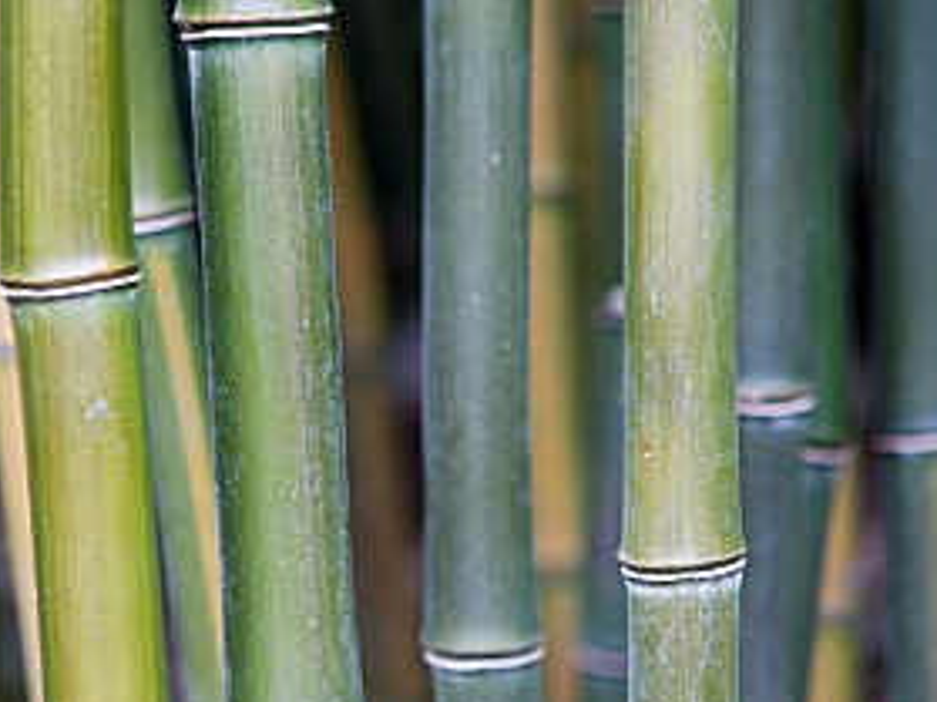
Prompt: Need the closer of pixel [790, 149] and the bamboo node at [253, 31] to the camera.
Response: the bamboo node at [253, 31]

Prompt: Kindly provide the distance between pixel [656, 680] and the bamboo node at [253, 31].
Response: roughly 0.245 m

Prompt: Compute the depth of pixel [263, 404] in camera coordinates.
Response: roughly 1.081 m

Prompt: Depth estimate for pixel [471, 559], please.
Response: roughly 1.210 m

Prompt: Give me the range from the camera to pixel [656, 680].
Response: roughly 1.092 m

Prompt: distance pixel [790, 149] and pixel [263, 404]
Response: roughly 0.246 m

